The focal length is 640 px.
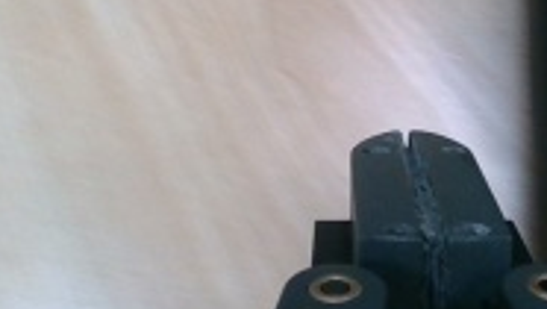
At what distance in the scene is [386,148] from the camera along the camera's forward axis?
0.328 ft

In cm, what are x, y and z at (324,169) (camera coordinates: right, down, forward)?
(1.2, 0.3, 14.3)

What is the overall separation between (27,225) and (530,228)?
11.4 centimetres

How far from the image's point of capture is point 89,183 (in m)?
0.159

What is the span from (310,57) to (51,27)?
7.7 centimetres

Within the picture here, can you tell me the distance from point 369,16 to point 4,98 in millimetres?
99

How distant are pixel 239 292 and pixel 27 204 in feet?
0.196

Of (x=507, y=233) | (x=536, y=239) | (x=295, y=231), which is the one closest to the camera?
(x=507, y=233)

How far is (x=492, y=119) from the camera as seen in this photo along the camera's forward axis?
5.39 inches

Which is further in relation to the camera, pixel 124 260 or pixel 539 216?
pixel 124 260

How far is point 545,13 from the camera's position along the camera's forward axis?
0.473 feet

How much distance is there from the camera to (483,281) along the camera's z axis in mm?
75

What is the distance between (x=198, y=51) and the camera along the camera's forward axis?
169 millimetres

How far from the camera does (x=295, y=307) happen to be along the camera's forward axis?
0.069 metres

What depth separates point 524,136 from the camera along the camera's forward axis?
133 mm

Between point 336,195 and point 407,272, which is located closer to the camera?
point 407,272

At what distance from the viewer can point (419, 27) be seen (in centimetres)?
15.3

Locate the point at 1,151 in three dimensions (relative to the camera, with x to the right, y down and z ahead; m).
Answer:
(-0.068, -0.001, 0.171)

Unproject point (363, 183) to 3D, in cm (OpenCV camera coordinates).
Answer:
(1.3, 0.4, 8.9)

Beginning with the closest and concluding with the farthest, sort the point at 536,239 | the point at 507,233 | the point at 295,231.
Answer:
the point at 507,233 → the point at 536,239 → the point at 295,231

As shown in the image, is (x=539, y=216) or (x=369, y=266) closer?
(x=369, y=266)
